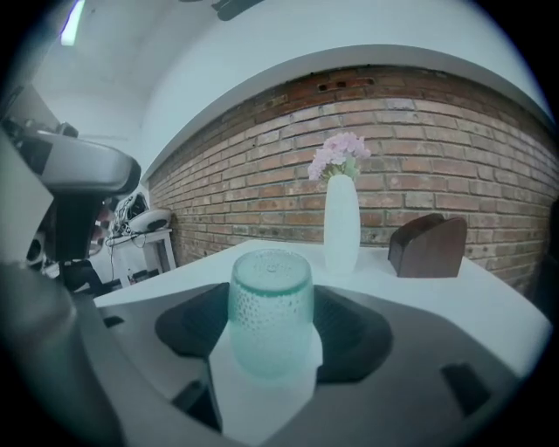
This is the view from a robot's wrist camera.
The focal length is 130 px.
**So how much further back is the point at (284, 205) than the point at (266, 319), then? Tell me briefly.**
Just about 0.443 m.

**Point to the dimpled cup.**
(271, 306)

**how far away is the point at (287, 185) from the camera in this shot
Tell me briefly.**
The camera is 0.498 m from the point at (287, 185).

